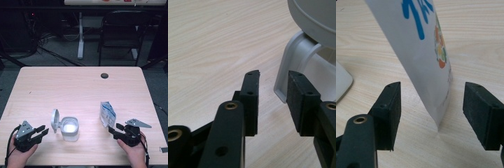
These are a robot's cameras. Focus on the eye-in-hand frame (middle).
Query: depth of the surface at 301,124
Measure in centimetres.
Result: Around 8.3 centimetres.
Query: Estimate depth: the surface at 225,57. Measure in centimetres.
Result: Around 23.4 centimetres.
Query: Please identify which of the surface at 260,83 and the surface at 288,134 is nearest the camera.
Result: The surface at 288,134.
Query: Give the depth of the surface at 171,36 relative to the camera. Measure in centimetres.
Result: Around 26.4 centimetres.
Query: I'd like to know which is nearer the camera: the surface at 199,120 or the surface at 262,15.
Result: The surface at 199,120.
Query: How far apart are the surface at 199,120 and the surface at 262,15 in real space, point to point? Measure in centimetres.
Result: Around 24.2 centimetres.
